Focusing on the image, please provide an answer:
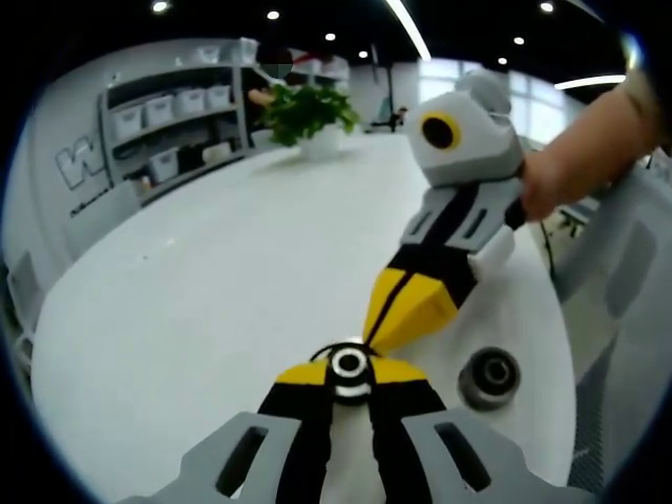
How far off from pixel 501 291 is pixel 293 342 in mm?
195

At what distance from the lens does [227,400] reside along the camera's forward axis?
117mm

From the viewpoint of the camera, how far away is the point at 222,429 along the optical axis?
0.155 ft

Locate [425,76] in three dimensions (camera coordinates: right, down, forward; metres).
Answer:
(1.736, -3.882, 3.359)

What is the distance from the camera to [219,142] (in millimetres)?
2205

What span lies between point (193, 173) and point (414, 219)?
2220mm

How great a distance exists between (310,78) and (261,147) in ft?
8.18

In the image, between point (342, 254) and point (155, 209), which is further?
point (155, 209)

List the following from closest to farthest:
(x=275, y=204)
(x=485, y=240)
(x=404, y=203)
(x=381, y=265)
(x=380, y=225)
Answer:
(x=485, y=240), (x=381, y=265), (x=380, y=225), (x=404, y=203), (x=275, y=204)

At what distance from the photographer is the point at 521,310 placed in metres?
0.15

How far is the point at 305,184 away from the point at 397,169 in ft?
0.81

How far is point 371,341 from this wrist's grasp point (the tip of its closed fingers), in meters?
0.02

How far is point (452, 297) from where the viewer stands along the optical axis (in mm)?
102

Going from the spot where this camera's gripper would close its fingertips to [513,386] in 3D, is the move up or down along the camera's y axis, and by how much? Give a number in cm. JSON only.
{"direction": "down", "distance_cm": 2.0}

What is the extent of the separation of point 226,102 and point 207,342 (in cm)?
242.5

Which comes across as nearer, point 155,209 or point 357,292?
point 357,292

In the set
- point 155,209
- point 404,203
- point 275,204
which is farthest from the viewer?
point 155,209

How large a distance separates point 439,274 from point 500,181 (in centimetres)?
7.9

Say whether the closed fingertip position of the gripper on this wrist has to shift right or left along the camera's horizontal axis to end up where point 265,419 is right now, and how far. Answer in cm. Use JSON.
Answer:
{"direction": "left", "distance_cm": 2.9}

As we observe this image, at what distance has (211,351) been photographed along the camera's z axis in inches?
5.91

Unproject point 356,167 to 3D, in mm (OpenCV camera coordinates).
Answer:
(33, -251, 585)

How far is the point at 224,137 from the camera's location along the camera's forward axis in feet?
7.29

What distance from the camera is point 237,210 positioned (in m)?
0.40

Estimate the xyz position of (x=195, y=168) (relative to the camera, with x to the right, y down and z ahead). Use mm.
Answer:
(-1436, -864, 1687)

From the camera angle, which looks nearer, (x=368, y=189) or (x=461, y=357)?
(x=461, y=357)

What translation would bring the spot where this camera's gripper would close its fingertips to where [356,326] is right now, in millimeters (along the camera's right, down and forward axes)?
(6, -5, 53)

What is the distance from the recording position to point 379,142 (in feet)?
3.51
